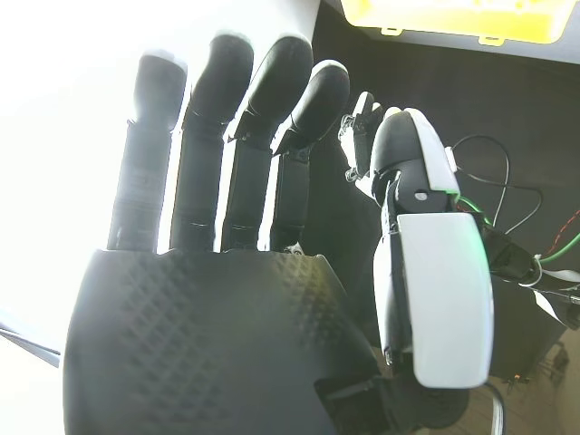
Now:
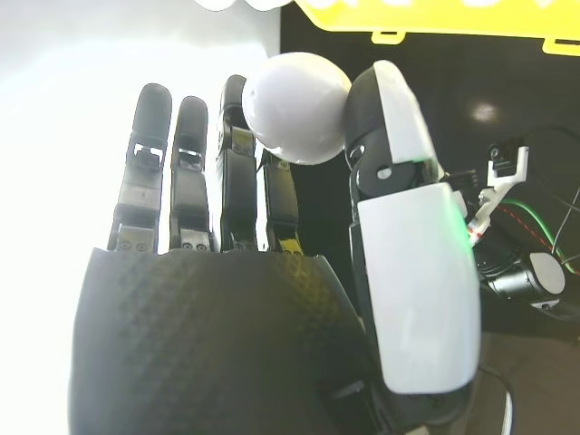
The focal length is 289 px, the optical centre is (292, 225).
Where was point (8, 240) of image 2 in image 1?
[107, 88]
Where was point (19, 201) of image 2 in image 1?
[128, 65]
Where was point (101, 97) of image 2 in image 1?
[202, 29]
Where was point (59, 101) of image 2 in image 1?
[180, 17]
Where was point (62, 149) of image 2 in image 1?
[168, 47]
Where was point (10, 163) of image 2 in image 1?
[136, 38]
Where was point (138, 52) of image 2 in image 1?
[232, 15]
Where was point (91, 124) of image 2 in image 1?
[191, 42]
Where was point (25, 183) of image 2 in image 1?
[138, 56]
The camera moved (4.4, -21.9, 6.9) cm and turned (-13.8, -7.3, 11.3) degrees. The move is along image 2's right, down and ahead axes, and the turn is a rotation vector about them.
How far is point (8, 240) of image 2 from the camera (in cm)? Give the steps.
In image 1: (107, 88)
Lens distortion: too large to triangulate
Depth by eye: about 25.6 cm
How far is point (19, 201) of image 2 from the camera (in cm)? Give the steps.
In image 1: (128, 65)
Lens distortion: too large to triangulate
Depth by eye: about 25.2 cm
